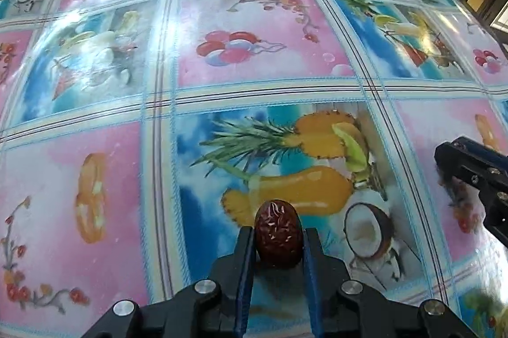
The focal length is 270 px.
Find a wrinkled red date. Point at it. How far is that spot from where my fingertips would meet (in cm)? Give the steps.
Where the fingertips would meet: pixel (278, 235), depth ≈ 13.1 cm
Wrinkled red date: pixel (277, 225), depth ≈ 11.4 cm
Forward = object depth - fingertip depth = 11.4 - 13.1 = -1.7 cm
Right of the fingertips ≈ 0.0 cm
Down from the fingertips ≈ -0.9 cm
Total distance = √(forward² + right² + down²) = √((-1.7)² + 0.0² + (-0.9)²) = 1.9 cm
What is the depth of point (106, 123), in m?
0.148
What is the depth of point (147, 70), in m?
0.169
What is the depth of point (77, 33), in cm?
18.0
